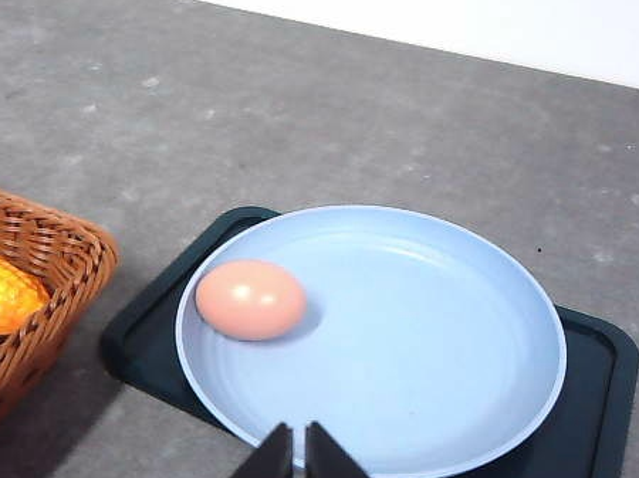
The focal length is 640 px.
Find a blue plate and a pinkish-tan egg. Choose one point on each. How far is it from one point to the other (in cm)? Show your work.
Blue plate: pixel (423, 353), depth ≈ 34.9 cm
Pinkish-tan egg: pixel (250, 299), depth ≈ 32.9 cm
Offset across the image ≈ 9.7 cm
Depth offset = 34.9 - 32.9 = 2.0 cm
Total distance = √(offset across the image² + depth offset²) = √(9.7² + 2.0²) = 9.9 cm
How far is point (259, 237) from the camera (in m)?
0.392
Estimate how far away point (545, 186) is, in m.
0.488
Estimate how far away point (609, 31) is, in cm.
59.8
